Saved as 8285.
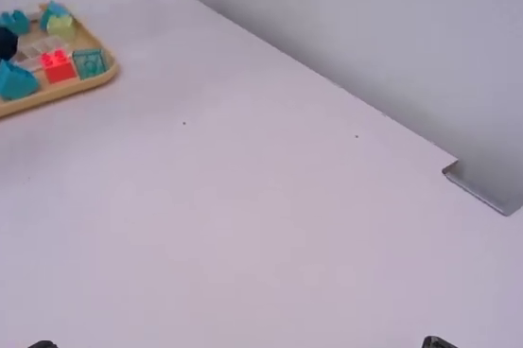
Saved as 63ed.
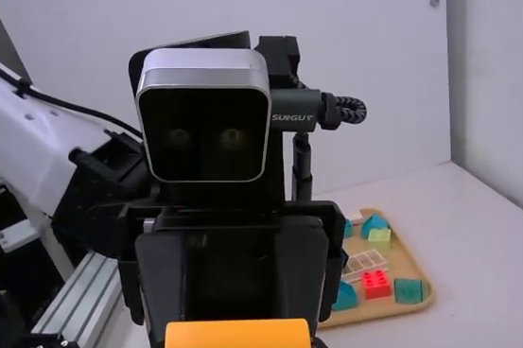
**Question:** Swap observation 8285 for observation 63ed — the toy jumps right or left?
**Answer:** right

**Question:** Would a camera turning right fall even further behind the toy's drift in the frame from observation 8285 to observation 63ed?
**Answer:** no

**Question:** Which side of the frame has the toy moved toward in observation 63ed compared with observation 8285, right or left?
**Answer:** right

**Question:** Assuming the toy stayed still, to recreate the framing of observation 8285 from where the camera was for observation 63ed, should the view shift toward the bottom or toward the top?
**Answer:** toward the bottom

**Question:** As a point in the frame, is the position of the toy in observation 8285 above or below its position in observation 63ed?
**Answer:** above

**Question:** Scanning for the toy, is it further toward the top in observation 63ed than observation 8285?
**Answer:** no

